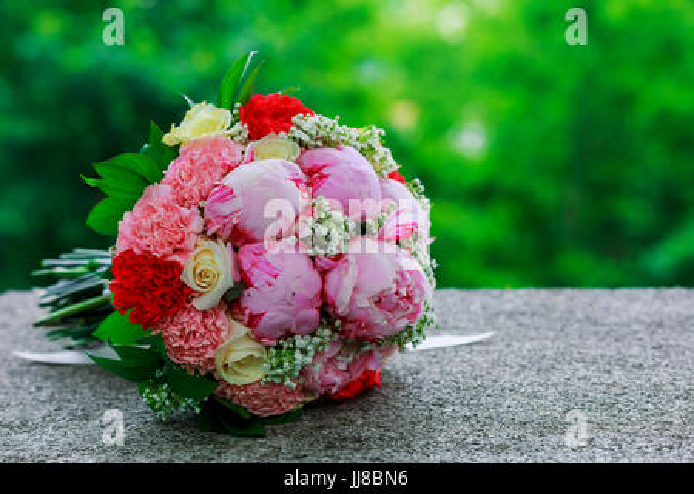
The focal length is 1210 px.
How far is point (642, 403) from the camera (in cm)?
93.2
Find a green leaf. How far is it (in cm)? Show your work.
Pixel: (128, 366)
Edge pixels: (87, 354), (156, 369)
Apparent size = √((156 − 87)² + (369 − 354)²) = 71 px
Real size ≈ 5.1 cm
Depth = focal length × real size ÷ apparent size = 1210 × 5.1 ÷ 71 = 86.9 cm
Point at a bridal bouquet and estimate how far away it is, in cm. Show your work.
Pixel: (252, 261)
Edge pixels: (42, 320), (427, 209)
Apparent size = √((427 − 42)² + (320 − 209)²) = 401 px
Real size ≈ 28.9 cm
Depth = focal length × real size ÷ apparent size = 1210 × 28.9 ÷ 401 = 87.2 cm
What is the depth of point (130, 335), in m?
0.890
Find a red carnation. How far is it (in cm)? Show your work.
Pixel: (147, 287)
Edge pixels: (111, 270), (184, 304)
Apparent size = √((184 − 111)² + (304 − 270)²) = 81 px
Real size ≈ 5.7 cm
Depth = focal length × real size ÷ apparent size = 1210 × 5.7 ÷ 81 = 85.1 cm
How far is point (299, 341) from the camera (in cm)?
86.9
